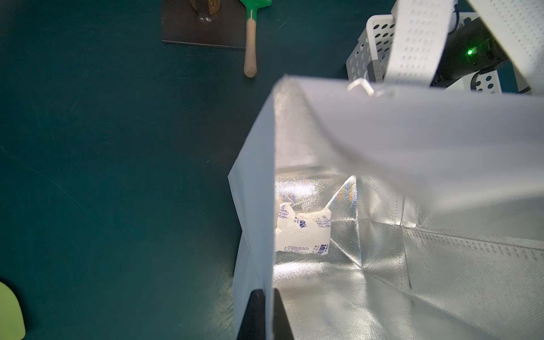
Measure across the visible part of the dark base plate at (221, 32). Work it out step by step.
Actual span ≈ 13.7 cm
Edges: (161, 24), (245, 24)
Span in the image = 245 − 161 = 84 px
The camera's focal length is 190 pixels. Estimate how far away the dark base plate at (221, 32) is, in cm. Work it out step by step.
Depth = focal length × actual span / span in the image = 190 × 13.7 / 84 = 31.0 cm
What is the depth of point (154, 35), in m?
0.311
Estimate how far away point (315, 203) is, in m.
0.315
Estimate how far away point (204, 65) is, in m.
0.320
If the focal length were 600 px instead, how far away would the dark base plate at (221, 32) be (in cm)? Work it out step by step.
Depth = focal length × actual span / span in the image = 600 × 13.7 / 84 = 97.9 cm
